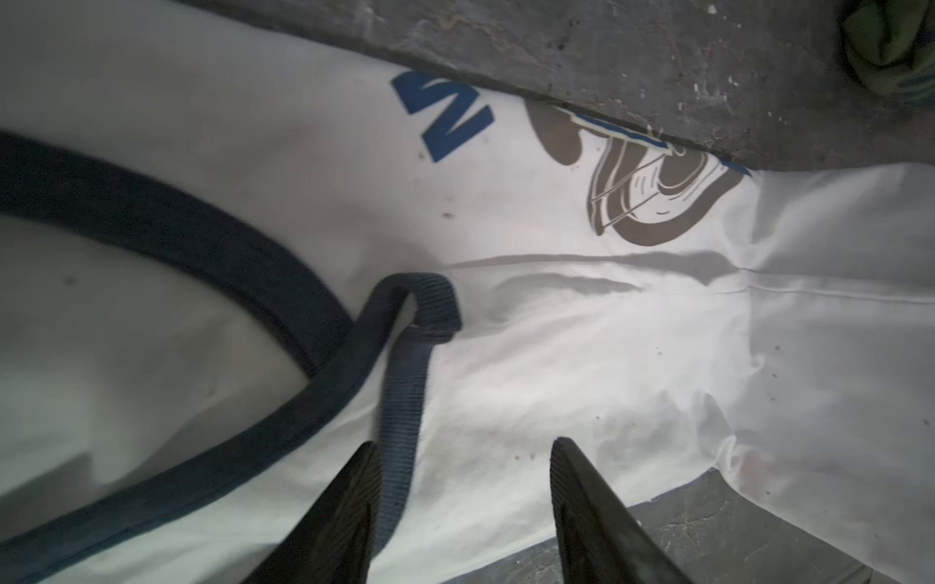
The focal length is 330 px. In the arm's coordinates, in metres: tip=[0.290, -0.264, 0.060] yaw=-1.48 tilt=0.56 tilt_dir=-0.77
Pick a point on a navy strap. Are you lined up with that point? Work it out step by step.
Navy strap: at (405, 405)
Where the gripper would land: (427, 411)
Error right in the image ≈ -0.009 m
Error up in the image ≈ 0.006 m
Image right, in the arm's axes = (cos(yaw), sin(yaw)) = (cos(-1.48), sin(-1.48)) = (0.091, -0.996)
Image up, in the arm's axes = (-sin(yaw), cos(yaw)) = (0.996, 0.091)
Move = error right × image right + error up × image up = -0.009 × (0.091, -0.996) + 0.006 × (0.996, 0.091) = (0.005, 0.010) m
Goal = tip + move = (0.290, -0.264) + (0.005, 0.010) = (0.295, -0.254) m
Length of the move = √(0.005² + 0.010²) = 0.011 m
Lined up (within 0.02 m)? 0.011 < 0.02, so yes
